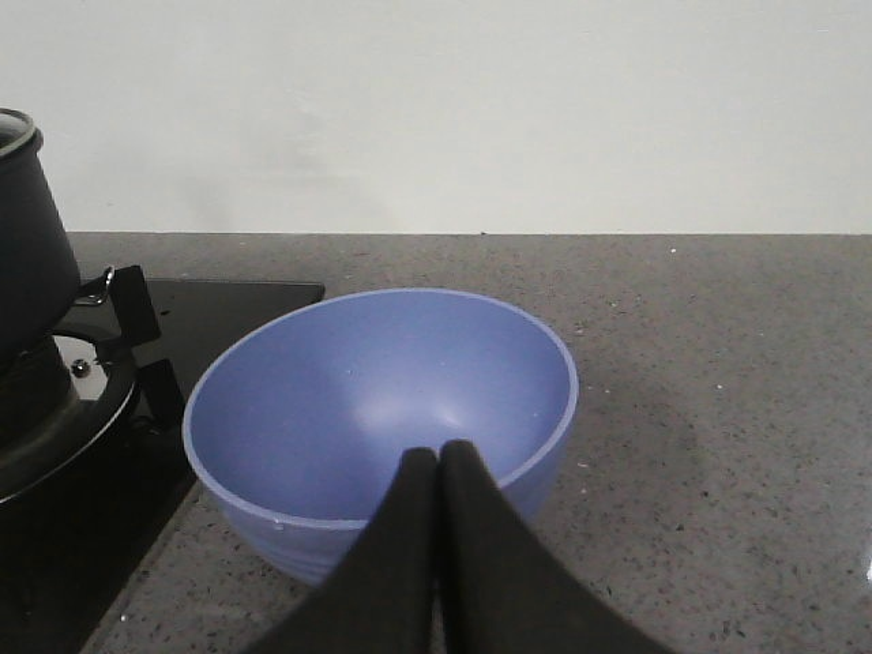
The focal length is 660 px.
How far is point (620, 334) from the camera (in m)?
0.41
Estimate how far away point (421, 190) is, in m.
0.55
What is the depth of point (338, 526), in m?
0.19
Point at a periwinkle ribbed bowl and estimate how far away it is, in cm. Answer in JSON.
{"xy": [304, 416], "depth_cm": 29.5}
